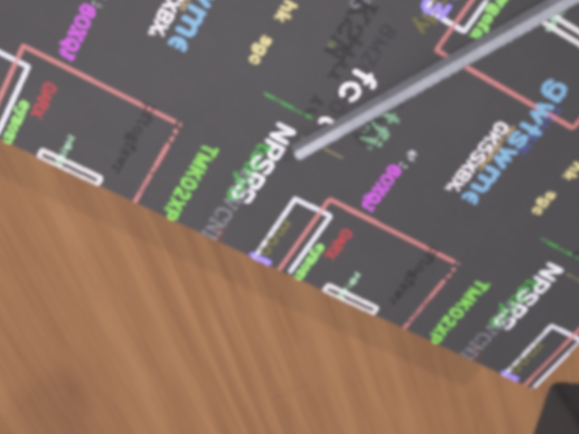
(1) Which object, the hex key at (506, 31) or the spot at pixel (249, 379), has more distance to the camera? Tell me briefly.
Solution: It's the spot at pixel (249, 379).
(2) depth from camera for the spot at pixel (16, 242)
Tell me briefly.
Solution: Looks like 18.2 centimetres.
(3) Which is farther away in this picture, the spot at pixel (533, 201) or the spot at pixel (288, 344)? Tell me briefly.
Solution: The spot at pixel (288, 344) is the farther one.
